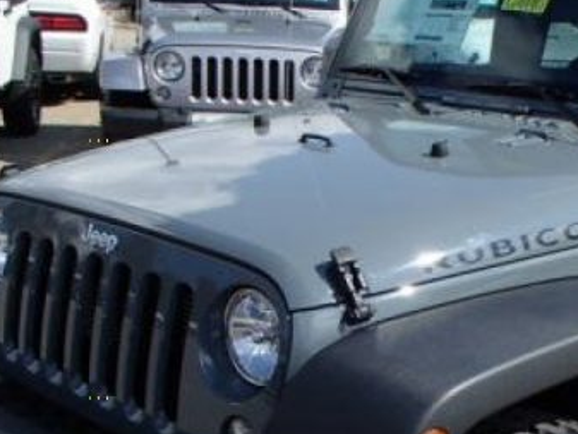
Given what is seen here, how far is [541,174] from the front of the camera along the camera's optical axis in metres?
2.93

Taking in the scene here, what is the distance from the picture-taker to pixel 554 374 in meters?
2.43

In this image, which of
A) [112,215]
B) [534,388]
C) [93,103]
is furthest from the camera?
[93,103]

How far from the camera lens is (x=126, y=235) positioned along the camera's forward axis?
2.76 meters

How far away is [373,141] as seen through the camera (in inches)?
129

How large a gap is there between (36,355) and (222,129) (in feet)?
3.12

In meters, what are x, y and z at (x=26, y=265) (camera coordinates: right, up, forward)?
(-0.62, -0.12, 3.06)

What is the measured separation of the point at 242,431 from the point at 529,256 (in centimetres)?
73

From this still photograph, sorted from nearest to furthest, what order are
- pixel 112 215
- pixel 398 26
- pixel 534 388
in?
1. pixel 534 388
2. pixel 112 215
3. pixel 398 26

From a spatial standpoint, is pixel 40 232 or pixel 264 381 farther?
pixel 40 232

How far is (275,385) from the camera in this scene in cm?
241

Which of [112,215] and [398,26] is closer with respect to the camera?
[112,215]

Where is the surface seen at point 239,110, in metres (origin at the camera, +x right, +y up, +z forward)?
(-0.33, 0.72, 8.62)

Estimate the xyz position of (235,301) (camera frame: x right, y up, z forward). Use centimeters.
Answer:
(-11, -17, 251)

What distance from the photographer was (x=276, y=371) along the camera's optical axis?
241 cm

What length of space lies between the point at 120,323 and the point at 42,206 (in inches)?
17.7

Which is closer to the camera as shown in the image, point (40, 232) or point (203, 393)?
point (203, 393)

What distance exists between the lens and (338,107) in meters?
3.84

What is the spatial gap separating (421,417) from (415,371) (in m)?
0.11

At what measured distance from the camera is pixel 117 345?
9.04ft

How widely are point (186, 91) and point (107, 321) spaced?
5.94 meters

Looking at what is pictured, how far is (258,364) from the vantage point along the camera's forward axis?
8.08 feet

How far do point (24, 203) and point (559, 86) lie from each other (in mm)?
1485
